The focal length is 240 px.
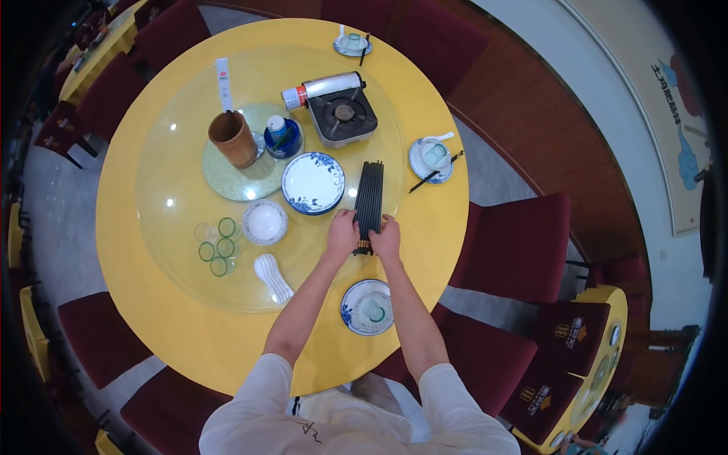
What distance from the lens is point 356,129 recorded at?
0.598 m

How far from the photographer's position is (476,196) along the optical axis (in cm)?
154.7

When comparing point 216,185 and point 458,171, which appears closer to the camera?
point 216,185

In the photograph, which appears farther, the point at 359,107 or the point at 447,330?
the point at 447,330

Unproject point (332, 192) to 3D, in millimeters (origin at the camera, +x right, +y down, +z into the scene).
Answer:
(-74, -83, 589)

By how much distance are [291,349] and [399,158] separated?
596 millimetres

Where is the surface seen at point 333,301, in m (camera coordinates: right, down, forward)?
(-0.079, 0.213, 0.622)

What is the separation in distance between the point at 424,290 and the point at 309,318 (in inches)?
14.66

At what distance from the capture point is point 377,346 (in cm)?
61.9

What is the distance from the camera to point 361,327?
0.597m

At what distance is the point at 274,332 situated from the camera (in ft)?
1.253

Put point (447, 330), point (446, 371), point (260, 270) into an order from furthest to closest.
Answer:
point (447, 330), point (260, 270), point (446, 371)

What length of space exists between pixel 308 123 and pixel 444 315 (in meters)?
0.956

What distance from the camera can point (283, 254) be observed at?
618 millimetres

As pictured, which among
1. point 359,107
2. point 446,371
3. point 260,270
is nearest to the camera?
point 446,371

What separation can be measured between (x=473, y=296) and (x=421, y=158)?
124.7 centimetres

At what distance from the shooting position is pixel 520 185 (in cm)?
170.2

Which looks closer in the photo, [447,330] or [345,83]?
[345,83]

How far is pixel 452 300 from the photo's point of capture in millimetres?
1472

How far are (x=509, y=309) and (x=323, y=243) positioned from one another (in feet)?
5.618

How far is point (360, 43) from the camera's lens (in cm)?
74.3

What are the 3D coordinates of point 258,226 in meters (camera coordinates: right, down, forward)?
(-0.250, 0.004, 0.531)

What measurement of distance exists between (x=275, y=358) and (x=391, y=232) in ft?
1.259
